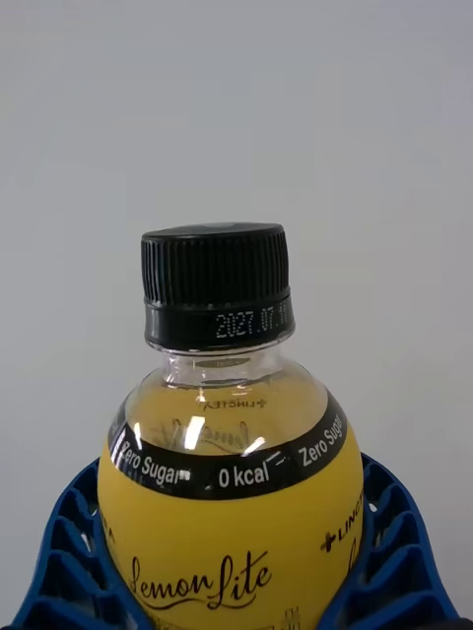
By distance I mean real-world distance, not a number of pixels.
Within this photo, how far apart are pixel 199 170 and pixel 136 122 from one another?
0.250 ft

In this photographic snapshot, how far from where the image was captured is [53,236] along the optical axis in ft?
1.341

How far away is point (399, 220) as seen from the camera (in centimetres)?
31.3

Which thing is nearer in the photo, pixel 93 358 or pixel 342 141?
pixel 342 141

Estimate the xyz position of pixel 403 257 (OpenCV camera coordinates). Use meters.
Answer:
(0.138, -0.048, 0.314)

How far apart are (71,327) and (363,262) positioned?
1.006ft

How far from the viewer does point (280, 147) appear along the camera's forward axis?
12.90 inches

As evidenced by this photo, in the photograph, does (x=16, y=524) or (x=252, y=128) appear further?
(x=16, y=524)

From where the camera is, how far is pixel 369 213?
31.8 centimetres

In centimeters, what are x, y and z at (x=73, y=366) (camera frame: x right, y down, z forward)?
(-18.0, 5.7, 42.8)

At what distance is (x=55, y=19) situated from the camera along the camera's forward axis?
0.359m

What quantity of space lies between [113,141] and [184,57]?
97 mm

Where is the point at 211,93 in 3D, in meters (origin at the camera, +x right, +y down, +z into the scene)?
(-0.021, -0.194, 0.334)

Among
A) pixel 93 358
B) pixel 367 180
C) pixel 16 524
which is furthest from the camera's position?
pixel 16 524

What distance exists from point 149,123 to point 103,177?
0.067 meters

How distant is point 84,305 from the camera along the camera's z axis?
15.95 inches

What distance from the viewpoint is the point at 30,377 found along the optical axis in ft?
1.531

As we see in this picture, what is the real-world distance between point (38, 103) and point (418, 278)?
1.285ft

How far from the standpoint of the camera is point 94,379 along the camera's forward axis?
413mm

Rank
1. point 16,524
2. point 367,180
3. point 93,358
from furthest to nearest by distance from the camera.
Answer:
point 16,524 > point 93,358 > point 367,180

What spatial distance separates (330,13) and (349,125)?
0.088 meters

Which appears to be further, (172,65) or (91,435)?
(91,435)

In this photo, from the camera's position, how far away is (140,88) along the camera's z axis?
34.8cm
